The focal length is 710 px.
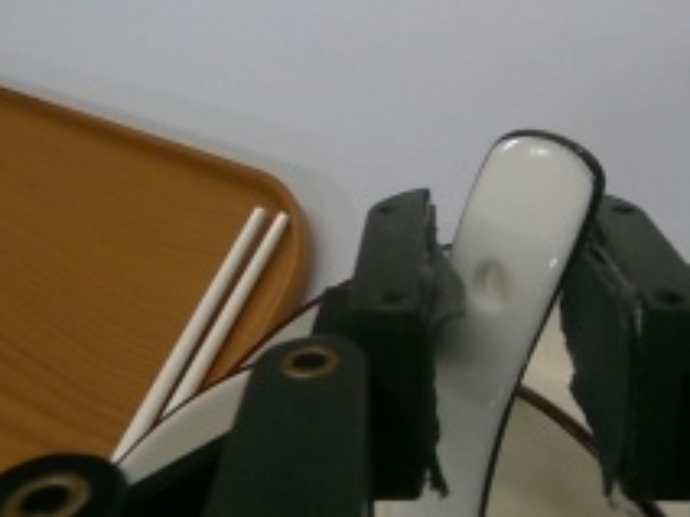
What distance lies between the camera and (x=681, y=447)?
7.2 cm

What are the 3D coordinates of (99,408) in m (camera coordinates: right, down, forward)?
(-0.075, 0.046, 0.236)

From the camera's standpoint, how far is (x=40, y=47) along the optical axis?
361mm

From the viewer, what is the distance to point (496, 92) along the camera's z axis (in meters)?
0.213

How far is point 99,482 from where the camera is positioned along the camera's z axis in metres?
0.061

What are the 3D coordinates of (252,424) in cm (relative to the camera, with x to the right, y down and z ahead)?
(-0.8, 1.4, 6.5)

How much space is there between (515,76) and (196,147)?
0.124 meters

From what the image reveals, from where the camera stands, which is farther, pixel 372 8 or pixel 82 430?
pixel 372 8

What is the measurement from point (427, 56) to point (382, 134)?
32mm

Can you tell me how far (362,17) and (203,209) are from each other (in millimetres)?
90

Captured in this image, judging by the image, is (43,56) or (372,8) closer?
(372,8)

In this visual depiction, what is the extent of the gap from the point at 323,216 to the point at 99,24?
18.6 centimetres

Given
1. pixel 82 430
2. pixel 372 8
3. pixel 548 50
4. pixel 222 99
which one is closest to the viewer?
pixel 548 50

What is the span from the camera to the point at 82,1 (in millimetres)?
360

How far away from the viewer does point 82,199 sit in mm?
286

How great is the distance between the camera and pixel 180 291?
24.0cm

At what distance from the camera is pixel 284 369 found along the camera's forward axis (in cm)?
7.2
